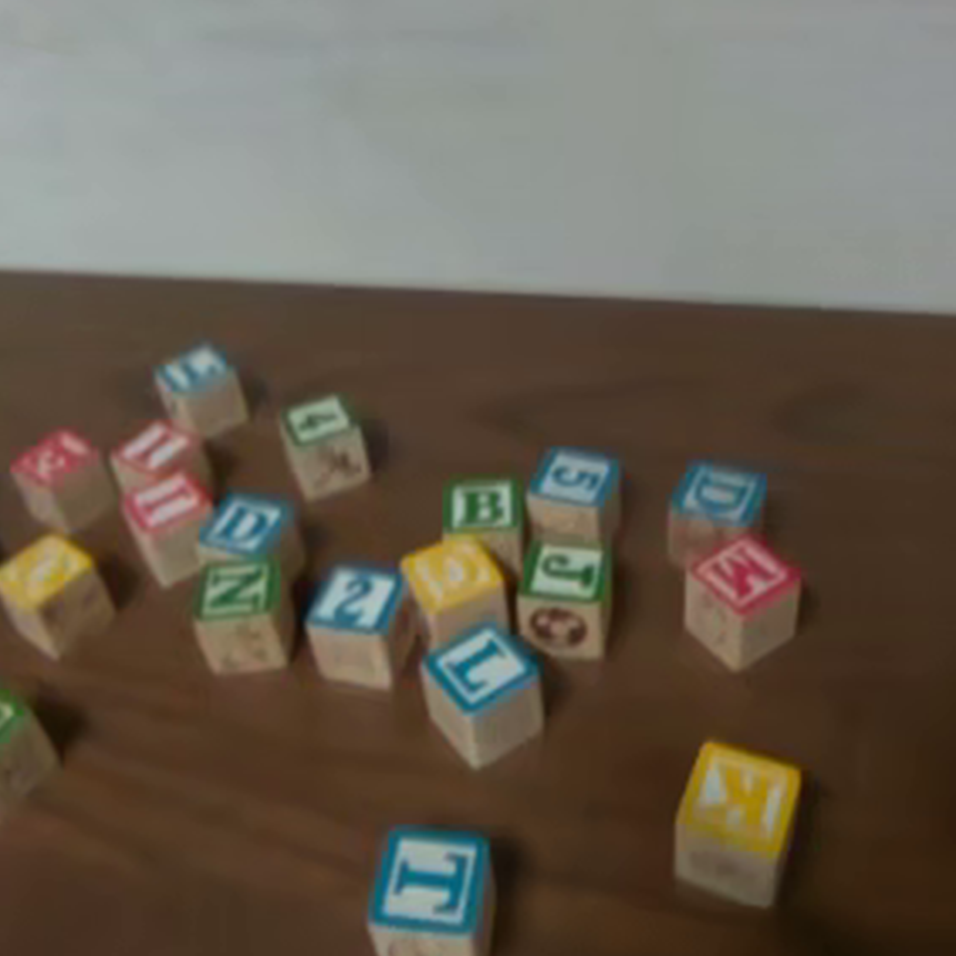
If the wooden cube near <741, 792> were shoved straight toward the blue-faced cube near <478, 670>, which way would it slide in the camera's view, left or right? Left.
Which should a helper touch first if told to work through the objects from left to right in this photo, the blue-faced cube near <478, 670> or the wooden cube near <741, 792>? The blue-faced cube.
